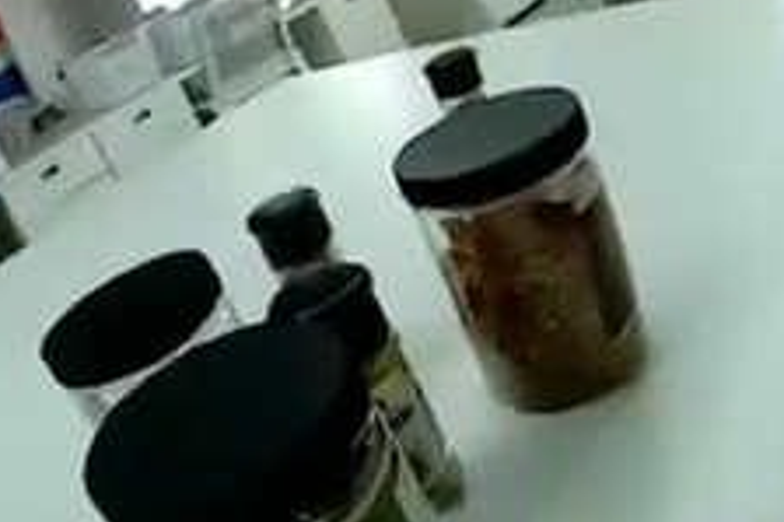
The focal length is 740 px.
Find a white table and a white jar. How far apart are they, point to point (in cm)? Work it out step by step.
White table: pixel (782, 268), depth: about 31.4 cm
White jar: pixel (134, 327), depth: about 29.0 cm
Difference in the image plane: about 30.4 cm
Depth difference = 31.4 - 29.0 = 2.4 cm
Straight-line distance = sqrt(difference in the image plane^2 + depth difference^2) = sqrt(30.4^2 + 2.4^2) = 30.5 cm
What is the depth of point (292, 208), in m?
0.369
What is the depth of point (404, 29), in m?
3.842
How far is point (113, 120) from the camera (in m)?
2.599
